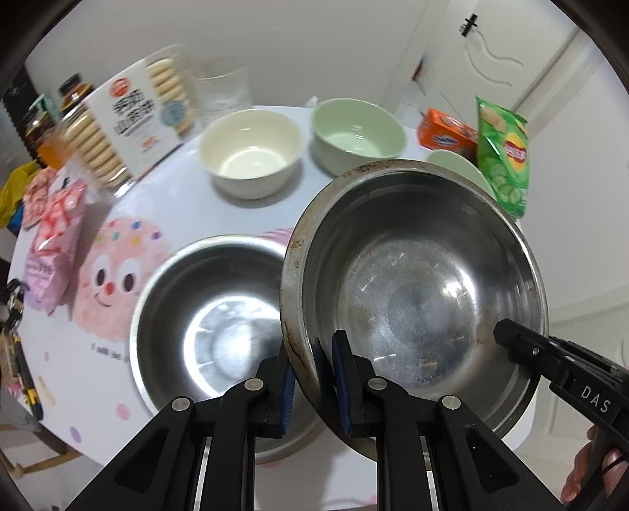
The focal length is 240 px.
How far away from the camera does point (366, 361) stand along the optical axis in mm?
95

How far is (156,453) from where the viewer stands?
4.6 cm

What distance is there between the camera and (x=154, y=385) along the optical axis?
0.157m

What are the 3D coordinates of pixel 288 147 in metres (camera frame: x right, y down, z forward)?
(-0.032, -0.152, 0.254)

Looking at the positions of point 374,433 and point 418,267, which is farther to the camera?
point 418,267

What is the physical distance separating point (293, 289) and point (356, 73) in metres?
0.968

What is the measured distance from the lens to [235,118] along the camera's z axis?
227 millimetres

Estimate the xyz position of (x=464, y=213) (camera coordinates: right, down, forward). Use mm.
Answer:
(110, -47, 150)

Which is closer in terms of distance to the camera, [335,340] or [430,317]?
[335,340]

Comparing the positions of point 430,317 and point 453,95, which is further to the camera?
point 453,95

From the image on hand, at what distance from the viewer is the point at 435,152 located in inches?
9.64

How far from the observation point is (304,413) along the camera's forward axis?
0.568 ft

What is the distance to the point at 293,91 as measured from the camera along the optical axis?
0.759 m

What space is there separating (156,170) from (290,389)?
0.327 metres

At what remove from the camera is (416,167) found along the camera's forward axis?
0.433 ft

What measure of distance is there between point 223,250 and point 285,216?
0.307 ft

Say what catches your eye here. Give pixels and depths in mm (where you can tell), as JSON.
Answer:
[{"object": "green bowl", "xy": [358, 133], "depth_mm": 297}, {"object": "glass", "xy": [224, 86]}, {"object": "round white table", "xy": [98, 374]}, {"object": "steel bowl", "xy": [416, 299], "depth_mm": 161}, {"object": "green chip bag", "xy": [503, 157], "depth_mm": 236}, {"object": "cream bowl", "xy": [249, 151], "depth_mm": 279}]

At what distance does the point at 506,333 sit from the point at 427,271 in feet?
0.253
